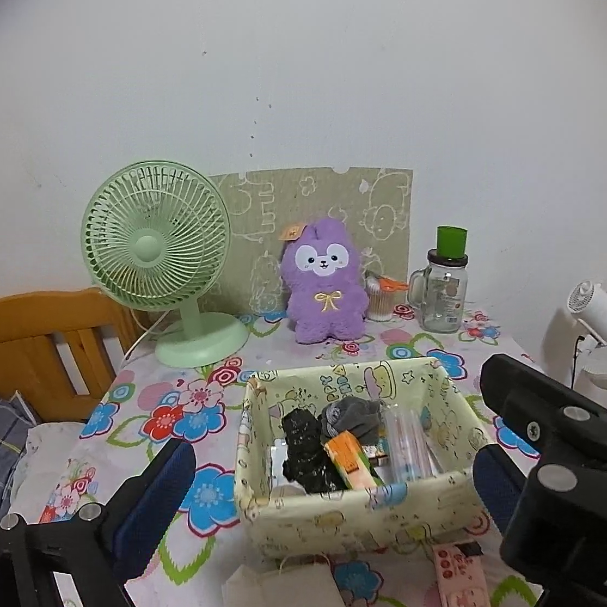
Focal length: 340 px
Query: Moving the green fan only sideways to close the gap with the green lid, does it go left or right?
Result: right
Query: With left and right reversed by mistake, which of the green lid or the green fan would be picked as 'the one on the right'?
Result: the green fan
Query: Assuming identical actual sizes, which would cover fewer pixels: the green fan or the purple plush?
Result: the purple plush
